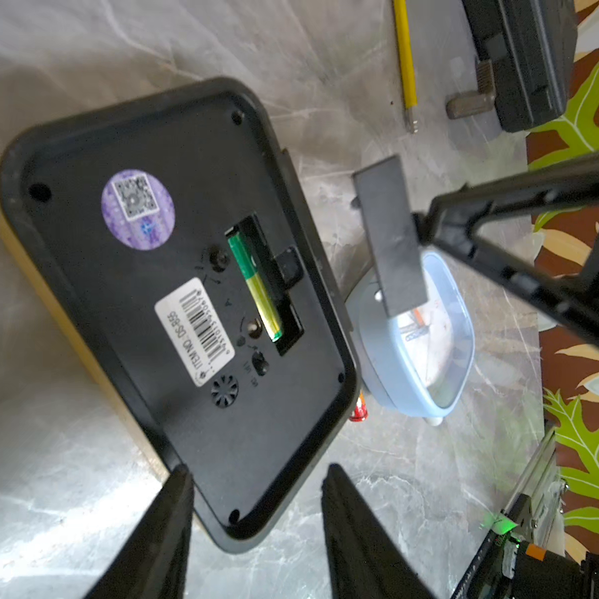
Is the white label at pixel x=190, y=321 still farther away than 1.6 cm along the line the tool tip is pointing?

yep

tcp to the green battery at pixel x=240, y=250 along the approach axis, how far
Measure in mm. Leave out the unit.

63

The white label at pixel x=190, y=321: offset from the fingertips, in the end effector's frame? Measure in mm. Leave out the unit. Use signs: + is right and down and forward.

(-23, -29, 38)

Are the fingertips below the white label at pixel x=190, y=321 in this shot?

yep

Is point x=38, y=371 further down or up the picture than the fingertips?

up

